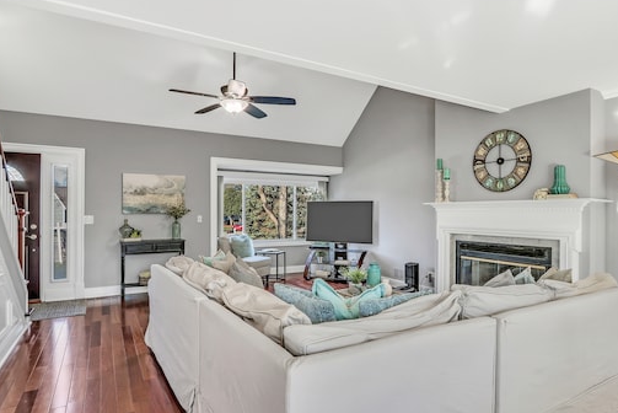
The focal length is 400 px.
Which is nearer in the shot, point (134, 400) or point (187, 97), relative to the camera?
point (134, 400)

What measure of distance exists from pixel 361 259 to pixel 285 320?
15.5 feet

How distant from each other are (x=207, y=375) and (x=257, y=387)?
0.69m

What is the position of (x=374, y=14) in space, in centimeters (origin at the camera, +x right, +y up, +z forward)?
(39, 113, 231)

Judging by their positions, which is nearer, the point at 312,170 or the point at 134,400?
the point at 134,400

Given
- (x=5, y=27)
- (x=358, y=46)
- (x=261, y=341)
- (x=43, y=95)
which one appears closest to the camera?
(x=261, y=341)

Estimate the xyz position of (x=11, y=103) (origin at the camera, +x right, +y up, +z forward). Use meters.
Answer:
(-3.63, 1.26, 4.98)

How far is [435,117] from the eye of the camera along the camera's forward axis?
5148 millimetres

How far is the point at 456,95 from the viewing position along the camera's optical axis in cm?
377

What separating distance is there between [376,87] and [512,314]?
5148 mm

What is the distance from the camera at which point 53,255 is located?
17.5ft

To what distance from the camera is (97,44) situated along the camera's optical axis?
4.50 m

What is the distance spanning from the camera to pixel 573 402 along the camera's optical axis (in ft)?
6.50

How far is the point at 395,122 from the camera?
6.01 m

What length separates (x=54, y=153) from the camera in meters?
5.29

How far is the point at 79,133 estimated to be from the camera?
5396 mm

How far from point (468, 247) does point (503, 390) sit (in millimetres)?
3075

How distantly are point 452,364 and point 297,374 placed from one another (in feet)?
2.34

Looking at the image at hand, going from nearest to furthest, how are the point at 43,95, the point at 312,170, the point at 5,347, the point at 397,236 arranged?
the point at 5,347
the point at 43,95
the point at 397,236
the point at 312,170

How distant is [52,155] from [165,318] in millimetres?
3676

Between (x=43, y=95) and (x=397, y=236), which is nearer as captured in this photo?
(x=43, y=95)

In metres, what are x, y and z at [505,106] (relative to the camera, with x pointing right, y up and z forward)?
(2.07, 1.05, 4.09)

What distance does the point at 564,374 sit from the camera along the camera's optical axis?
1.95m
